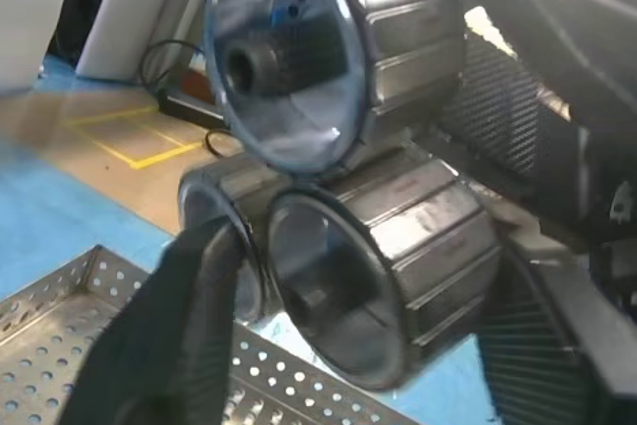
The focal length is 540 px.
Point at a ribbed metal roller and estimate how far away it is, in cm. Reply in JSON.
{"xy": [377, 269], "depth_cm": 7.4}
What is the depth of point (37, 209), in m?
0.475
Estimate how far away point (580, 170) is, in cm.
10.6
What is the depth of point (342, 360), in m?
0.088
